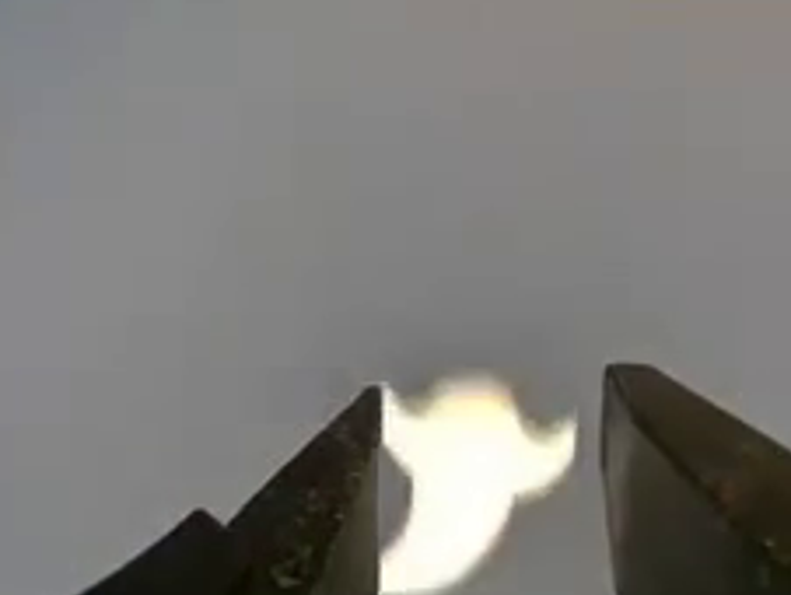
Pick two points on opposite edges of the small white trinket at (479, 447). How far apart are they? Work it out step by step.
Actual size ≈ 2.7 cm
Opposite edges: (479, 376), (479, 568)
Size in pixels = 568 - 376 = 192 px
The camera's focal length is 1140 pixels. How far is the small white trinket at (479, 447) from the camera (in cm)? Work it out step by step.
Depth = focal length · actual size / size in pixels = 1140 · 2.7 / 192 = 16.0 cm
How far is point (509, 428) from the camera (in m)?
0.16
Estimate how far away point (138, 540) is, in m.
0.16
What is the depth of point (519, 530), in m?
0.16
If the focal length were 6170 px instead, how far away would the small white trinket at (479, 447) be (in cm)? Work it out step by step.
Depth = focal length · actual size / size in pixels = 6170 · 2.7 / 192 = 86.8 cm
